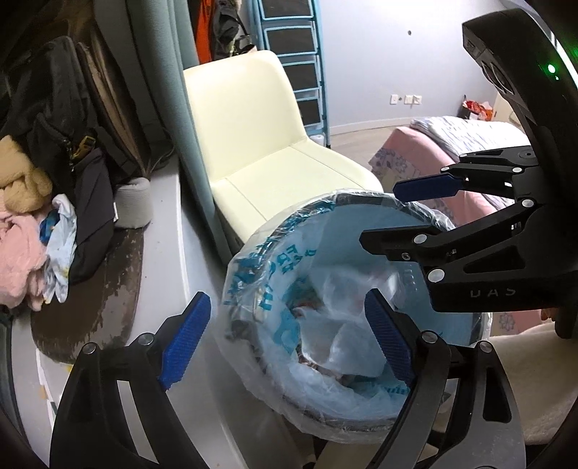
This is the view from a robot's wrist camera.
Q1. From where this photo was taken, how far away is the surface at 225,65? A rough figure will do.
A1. 50 cm

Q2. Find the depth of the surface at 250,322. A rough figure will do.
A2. 17 cm

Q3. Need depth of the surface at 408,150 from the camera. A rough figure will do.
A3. 79 cm

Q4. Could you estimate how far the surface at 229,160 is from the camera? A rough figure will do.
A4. 64 cm

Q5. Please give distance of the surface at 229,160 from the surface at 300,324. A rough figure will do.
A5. 53 cm

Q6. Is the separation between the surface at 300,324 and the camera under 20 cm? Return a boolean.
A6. false

